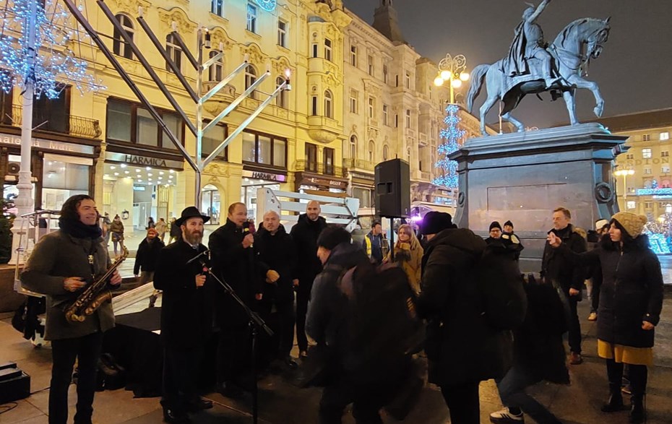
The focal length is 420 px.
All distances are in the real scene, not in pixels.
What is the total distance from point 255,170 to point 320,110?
7.43m

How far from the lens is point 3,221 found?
9.34 metres

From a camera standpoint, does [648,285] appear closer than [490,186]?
Yes

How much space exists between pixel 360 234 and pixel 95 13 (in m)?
16.7

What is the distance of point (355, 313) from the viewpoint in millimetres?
2371

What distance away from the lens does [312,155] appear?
3192 cm

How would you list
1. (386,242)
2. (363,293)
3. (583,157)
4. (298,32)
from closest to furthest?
(363,293), (583,157), (386,242), (298,32)

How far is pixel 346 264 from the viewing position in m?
2.64

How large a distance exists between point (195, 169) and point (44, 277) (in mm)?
7698

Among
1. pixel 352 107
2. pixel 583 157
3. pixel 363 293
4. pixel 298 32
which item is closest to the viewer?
pixel 363 293

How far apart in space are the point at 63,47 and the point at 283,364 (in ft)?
61.4

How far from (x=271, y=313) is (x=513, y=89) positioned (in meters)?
9.42

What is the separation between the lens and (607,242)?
3.91 meters

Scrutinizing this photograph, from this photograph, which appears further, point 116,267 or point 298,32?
point 298,32

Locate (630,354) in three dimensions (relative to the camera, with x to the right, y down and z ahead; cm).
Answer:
(252, 122, 355)

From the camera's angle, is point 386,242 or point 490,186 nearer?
point 490,186

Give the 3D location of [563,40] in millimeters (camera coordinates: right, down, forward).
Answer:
(5546, -4179, 10156)

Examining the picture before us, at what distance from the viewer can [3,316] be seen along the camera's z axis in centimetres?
779

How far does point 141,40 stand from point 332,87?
1487cm

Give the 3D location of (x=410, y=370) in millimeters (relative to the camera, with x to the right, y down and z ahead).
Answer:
(450, 965, 2527)

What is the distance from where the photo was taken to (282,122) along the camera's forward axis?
96.5 feet

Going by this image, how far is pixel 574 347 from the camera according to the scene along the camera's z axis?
4.73 meters

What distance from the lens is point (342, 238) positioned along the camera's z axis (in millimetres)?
3010
